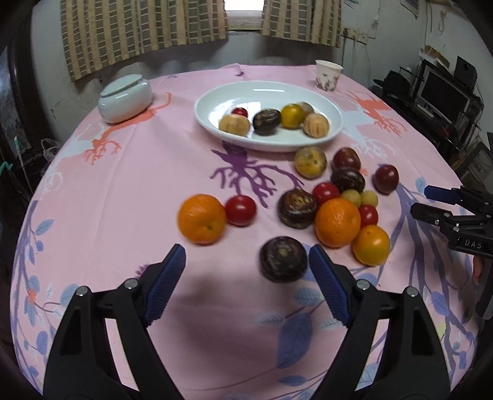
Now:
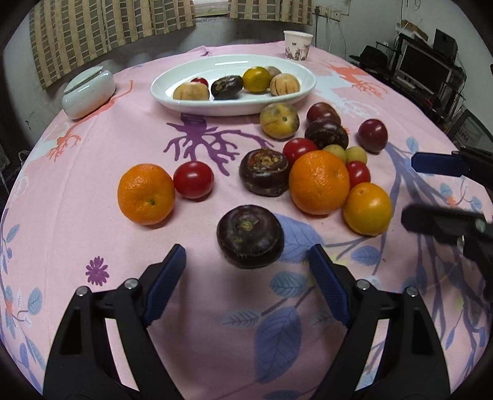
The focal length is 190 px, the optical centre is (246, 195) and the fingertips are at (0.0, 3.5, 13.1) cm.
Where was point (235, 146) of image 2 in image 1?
[273, 182]
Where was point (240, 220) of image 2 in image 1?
[278, 248]
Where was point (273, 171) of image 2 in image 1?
[304, 211]
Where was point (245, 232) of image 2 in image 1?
[282, 257]
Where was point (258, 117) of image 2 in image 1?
[292, 155]
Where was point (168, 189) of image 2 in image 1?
[223, 217]
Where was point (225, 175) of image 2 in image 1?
[264, 207]
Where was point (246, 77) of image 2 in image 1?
[283, 113]
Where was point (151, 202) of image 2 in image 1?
[208, 227]
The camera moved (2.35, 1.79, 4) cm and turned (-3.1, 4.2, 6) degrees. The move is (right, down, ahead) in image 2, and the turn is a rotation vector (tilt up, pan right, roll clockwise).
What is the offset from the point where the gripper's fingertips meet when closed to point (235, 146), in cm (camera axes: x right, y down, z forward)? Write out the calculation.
Match in image 1: (273, 182)
Lens distortion: small
Without the rotation = (273, 182) rotated by (3.1, -4.2, -6) degrees = (257, 170)
Disparity in y = 170 − 146 = 24 px
Pixels from centre = 170 − 195 = -25 px
Depth = (focal length × move down − pixels from centre × move ahead) / disparity = (190 × 1.79 − (-25) × 4) / 24 = (340.1 − (-100)) / 24 = 440.1 / 24 = 18.3 cm
Right of the camera = (x − centre x) × depth / focal length = (235 − 246) × 18.3 / 190 = -1.1 cm
Down from the camera = (y − centre y) × depth / focal length = (146 − 195) × 18.3 / 190 = -4.7 cm
Offset = (right, down, depth) − fingertips = (-1.1, -4.7, 18.3) − (0.0, 3.5, 13.1) = (-1.1, -8.2, 5.2) cm
Is that point where the fingertips would close? no
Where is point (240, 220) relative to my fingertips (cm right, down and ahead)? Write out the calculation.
Match in image 1: (278, 248)
Lens distortion: too large to triangulate
Depth ≈ 11.8 cm
Right of the camera = (x − centre x) × depth / focal length = (240 − 246) × 11.8 / 190 = -0.4 cm
Down from the camera = (y − centre y) × depth / focal length = (220 − 195) × 11.8 / 190 = 1.6 cm
Offset = (right, down, depth) − fingertips = (-0.4, 1.6, 11.8) − (0.0, 3.5, 13.1) = (-0.4, -1.9, -1.3) cm
Is that point where the fingertips would close? no
